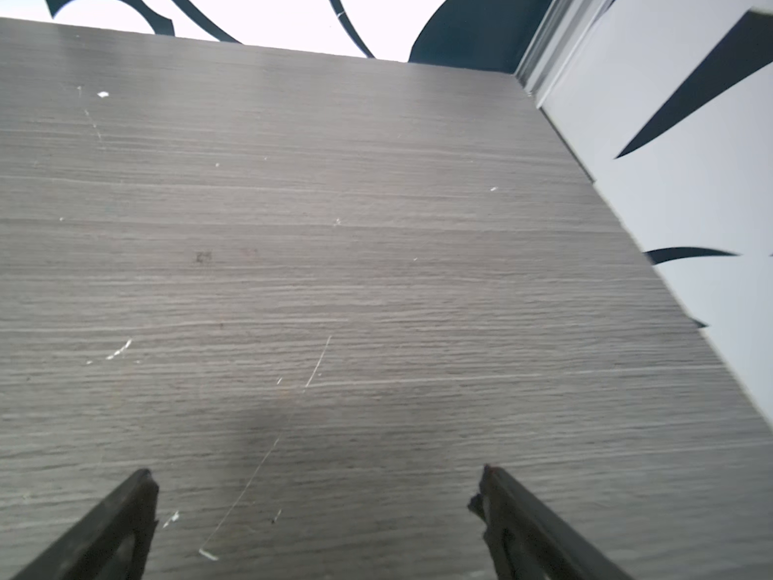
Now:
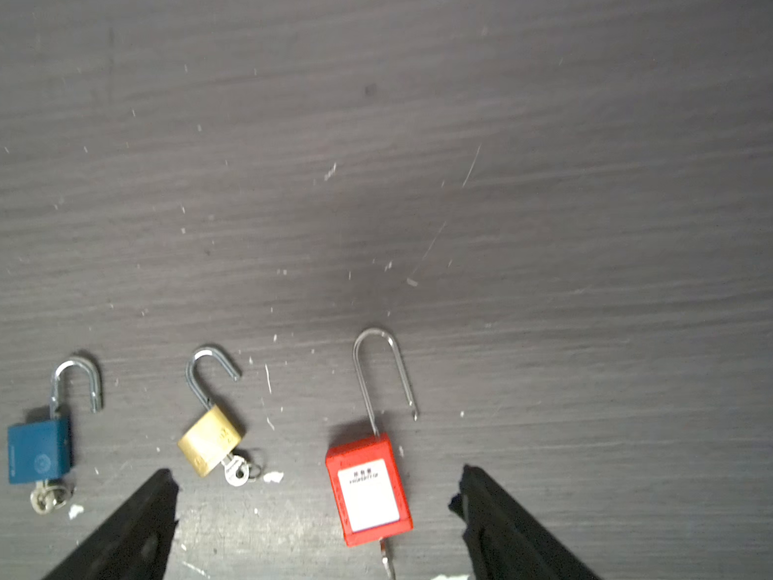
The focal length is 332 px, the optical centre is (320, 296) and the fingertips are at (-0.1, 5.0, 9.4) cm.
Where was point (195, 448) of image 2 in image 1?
out of view
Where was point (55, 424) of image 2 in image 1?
out of view
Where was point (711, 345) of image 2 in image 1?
out of view
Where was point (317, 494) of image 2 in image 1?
out of view
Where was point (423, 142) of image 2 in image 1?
[258, 324]
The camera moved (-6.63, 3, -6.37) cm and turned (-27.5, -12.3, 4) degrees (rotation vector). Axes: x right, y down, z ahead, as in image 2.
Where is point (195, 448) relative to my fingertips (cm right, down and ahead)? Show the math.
Same point in image 1: out of view, so can't triangulate
Depth by eye ≈ 20.8 cm
Right of the camera ≈ -7.8 cm
Down from the camera ≈ 8.9 cm
From the fingertips = (right, down, depth) - fingertips = (-7.8, 8.9, 20.8) - (-0.1, 5.0, 9.4) = (-7.7, 3.9, 11.4) cm
Would closing now pinch that exact spot? no
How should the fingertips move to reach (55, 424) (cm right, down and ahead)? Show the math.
Same point in image 1: out of view, so can't triangulate
Depth by eye ≈ 21.7 cm
Right of the camera ≈ -17.3 cm
Down from the camera ≈ 7.8 cm
From the fingertips = (right, down, depth) - fingertips = (-17.3, 7.8, 21.7) - (-0.1, 5.0, 9.4) = (-17.2, 2.8, 12.3) cm
Would closing now pinch that exact spot? no
